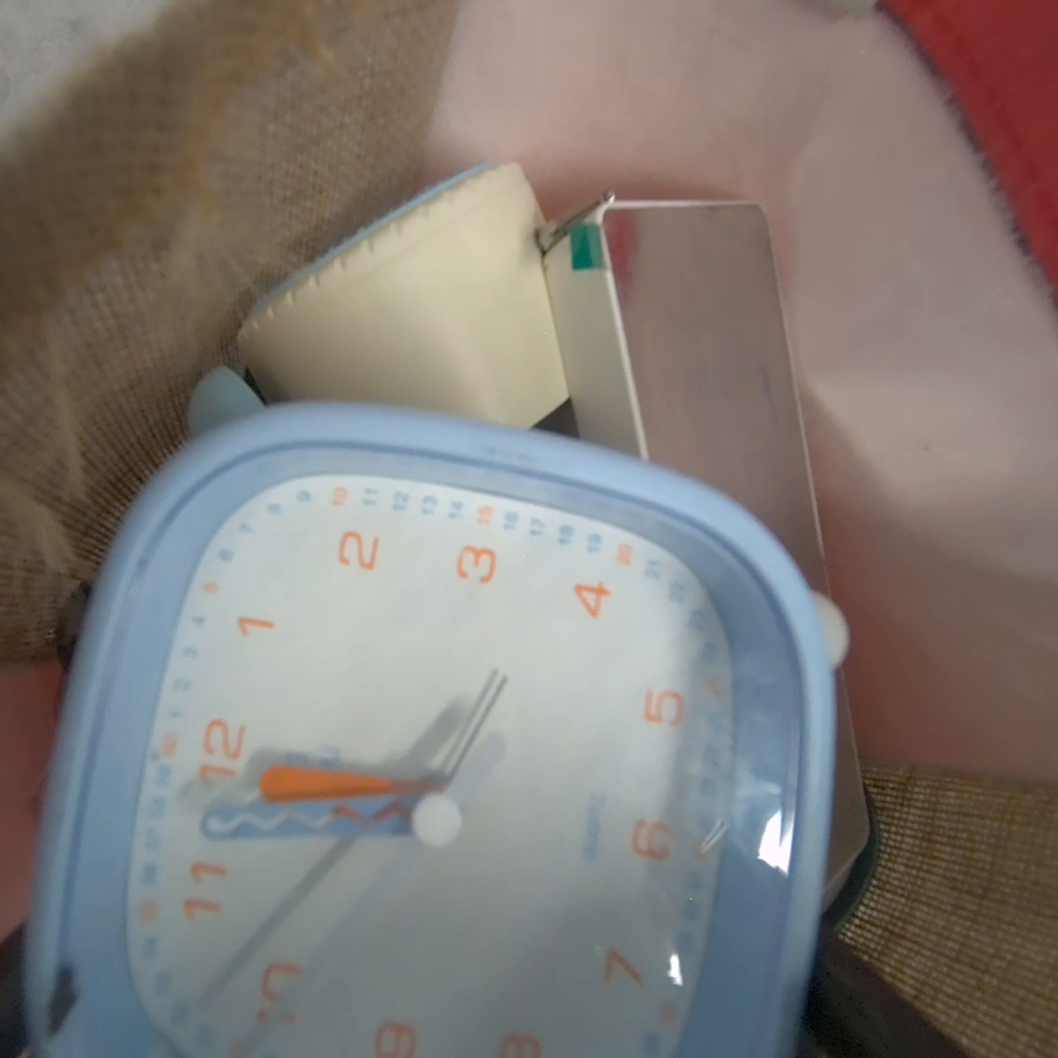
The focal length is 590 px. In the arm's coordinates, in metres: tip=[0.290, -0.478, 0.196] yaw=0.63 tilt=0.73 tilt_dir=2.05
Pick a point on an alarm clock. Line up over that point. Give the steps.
Alarm clock: at (431, 778)
Spot straight below the gripper: (442, 872)
Error right in the picture: about -0.005 m
Error up in the picture: about 0.016 m
Picture right, in the arm's axes = (cos(yaw), sin(yaw)) = (cos(0.63), sin(0.63)) = (0.808, 0.589)
Picture up, in the arm's axes = (-sin(yaw), cos(yaw)) = (-0.589, 0.808)
Move = error right * picture right + error up * picture up = -0.005 * (0.808, 0.589) + 0.016 * (-0.589, 0.808) = (-0.013, 0.010) m
Goal = tip + move = (0.290, -0.478) + (-0.013, 0.010) = (0.277, -0.468) m
Distance to move = sqrt((-0.013)^2 + 0.010^2) = 0.016 m
Lined up before the move (within 0.02 m)? 0.016 < 0.02, so yes
